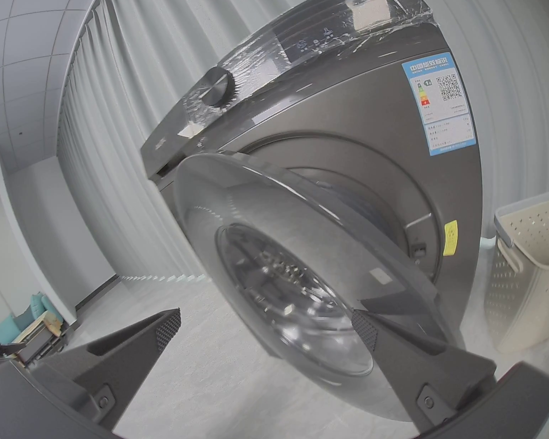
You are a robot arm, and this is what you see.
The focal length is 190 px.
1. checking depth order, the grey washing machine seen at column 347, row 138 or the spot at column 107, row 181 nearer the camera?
Looks like the grey washing machine seen at column 347, row 138.
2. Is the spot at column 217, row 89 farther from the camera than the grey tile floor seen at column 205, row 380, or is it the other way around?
Farther: the grey tile floor seen at column 205, row 380
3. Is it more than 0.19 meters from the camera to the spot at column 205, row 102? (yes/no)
Yes.
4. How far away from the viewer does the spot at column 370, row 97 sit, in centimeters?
It's roughly 17.5 centimeters from the lens.
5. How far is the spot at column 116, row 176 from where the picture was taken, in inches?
Around 52.6 inches.
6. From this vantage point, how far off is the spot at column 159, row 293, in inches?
Roughly 62.8 inches from the viewpoint.
